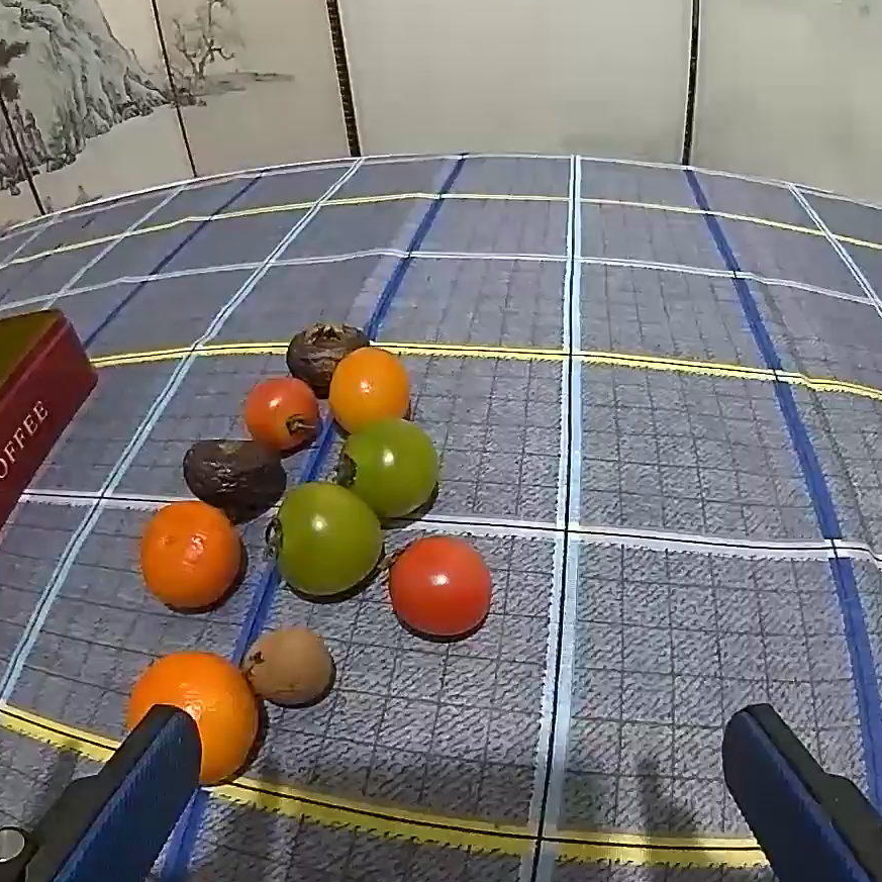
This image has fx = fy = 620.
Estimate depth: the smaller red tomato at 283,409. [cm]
24.3

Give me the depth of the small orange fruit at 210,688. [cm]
15.9

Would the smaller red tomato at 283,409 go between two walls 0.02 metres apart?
nope

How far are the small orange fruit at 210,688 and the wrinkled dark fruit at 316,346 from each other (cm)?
17.0

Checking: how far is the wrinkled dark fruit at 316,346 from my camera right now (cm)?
27.2

